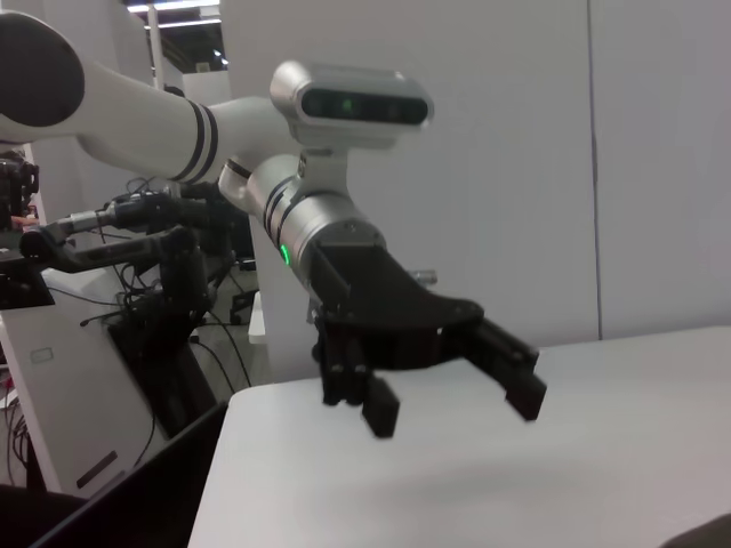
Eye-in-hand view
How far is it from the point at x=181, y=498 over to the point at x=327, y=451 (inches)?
6.3 in
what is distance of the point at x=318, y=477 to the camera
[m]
0.558 m
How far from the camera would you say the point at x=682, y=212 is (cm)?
82.1 cm
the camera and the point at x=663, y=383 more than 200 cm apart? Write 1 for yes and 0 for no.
0
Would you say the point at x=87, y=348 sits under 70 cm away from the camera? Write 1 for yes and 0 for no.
0
